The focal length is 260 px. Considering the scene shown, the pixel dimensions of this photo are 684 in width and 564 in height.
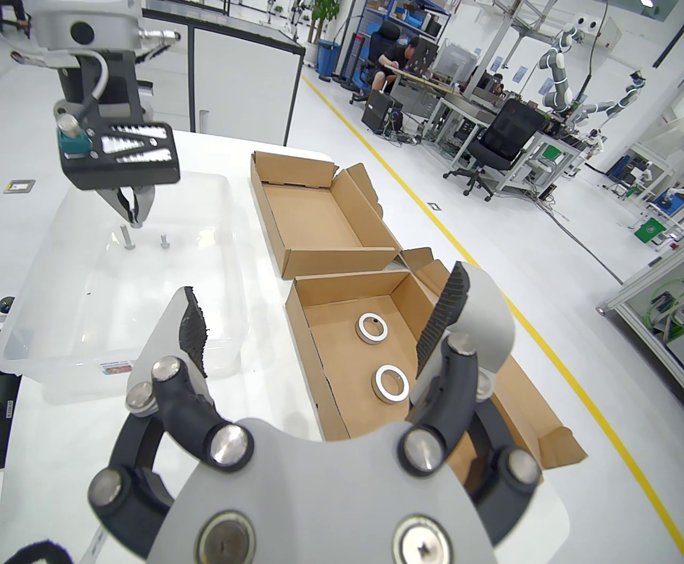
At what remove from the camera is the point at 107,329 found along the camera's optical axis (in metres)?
0.302

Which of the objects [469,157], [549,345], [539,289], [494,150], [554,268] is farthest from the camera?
[469,157]

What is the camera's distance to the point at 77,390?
25.0 centimetres

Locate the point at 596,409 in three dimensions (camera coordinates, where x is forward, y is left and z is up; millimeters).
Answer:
(1402, -1640, -833)

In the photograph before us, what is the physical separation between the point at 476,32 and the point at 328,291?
5958 mm

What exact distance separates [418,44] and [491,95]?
1.424m

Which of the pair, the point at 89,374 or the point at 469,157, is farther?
the point at 469,157

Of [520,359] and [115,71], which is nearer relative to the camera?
[115,71]

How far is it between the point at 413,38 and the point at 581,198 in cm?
403.6

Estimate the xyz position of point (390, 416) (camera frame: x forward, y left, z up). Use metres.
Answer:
(0.332, -0.082, -0.189)

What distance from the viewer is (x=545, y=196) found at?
3901 mm

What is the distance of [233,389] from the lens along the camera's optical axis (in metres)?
0.302

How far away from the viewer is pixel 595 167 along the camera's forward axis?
16.262 feet

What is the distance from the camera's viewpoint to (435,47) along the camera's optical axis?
349.0 cm

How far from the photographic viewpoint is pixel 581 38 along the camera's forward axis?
260.7 cm

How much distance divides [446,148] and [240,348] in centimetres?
468.1

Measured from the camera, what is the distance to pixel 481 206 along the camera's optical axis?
289.2 cm

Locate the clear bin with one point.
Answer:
(237, 257)
